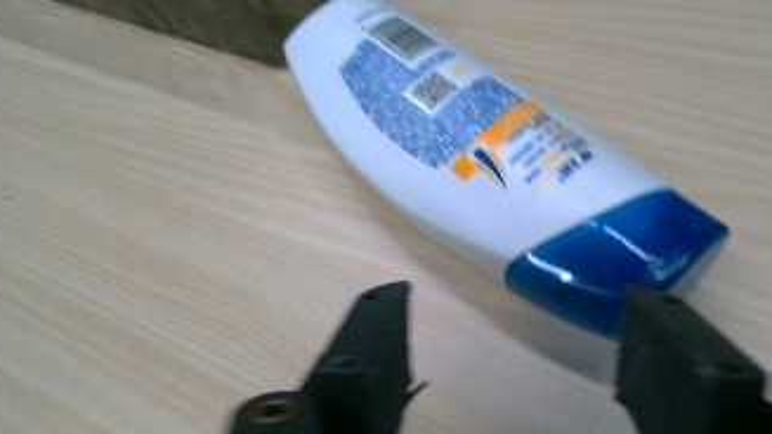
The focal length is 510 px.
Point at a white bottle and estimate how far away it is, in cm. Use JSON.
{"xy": [539, 204], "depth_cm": 14.0}
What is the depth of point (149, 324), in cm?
17.2
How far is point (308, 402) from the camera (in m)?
0.069
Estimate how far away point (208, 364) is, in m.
0.163
